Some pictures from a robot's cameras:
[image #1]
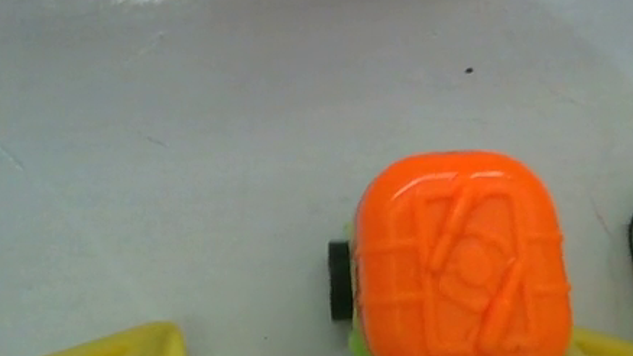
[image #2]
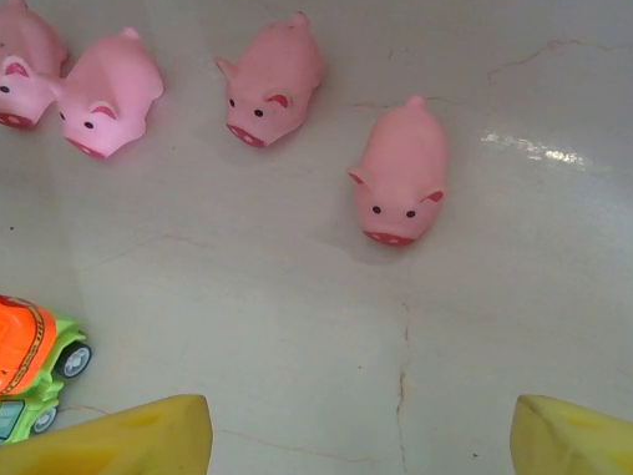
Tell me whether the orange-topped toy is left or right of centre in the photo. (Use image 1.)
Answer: right
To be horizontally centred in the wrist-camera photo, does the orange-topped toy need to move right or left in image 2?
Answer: right
